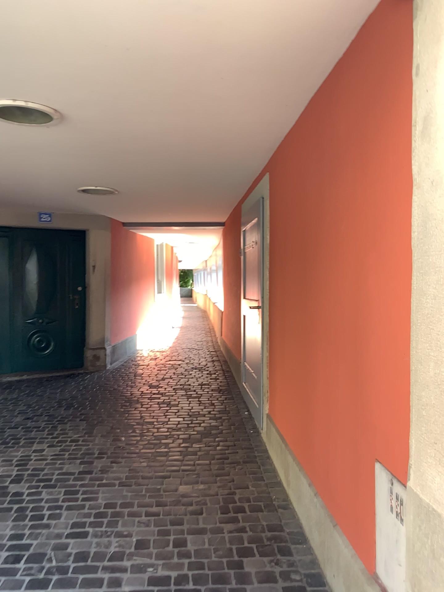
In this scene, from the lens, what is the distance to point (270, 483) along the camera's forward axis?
3047mm

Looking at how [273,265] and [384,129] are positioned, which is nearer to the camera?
[384,129]

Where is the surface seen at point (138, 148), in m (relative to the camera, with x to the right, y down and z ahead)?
(-0.56, -0.97, 3.27)

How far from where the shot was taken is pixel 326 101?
7.15ft

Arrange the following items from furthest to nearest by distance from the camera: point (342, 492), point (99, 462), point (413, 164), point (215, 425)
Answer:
point (215, 425), point (99, 462), point (342, 492), point (413, 164)

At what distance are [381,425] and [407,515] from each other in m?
0.31

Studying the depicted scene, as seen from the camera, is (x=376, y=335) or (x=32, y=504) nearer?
(x=376, y=335)

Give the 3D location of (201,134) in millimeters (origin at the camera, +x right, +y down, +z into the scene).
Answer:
(-132, -970, 2984)

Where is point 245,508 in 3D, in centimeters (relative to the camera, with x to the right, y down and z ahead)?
(12, 119, 273)

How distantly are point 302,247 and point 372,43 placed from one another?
116 centimetres

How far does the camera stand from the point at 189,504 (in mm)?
2775

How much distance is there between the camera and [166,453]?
3.52m

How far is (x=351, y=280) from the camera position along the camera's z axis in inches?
74.8

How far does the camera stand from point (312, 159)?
2.43 meters

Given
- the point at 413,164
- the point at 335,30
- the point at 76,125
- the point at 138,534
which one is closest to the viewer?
the point at 413,164

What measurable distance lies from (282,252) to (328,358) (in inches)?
43.6

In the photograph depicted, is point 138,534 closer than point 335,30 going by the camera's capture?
No

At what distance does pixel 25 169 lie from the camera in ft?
12.4

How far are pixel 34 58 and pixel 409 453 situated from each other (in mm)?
1946

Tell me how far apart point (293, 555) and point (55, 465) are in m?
1.78

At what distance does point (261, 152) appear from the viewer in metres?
3.40

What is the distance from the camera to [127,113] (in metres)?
2.59

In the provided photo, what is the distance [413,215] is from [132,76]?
1.43m
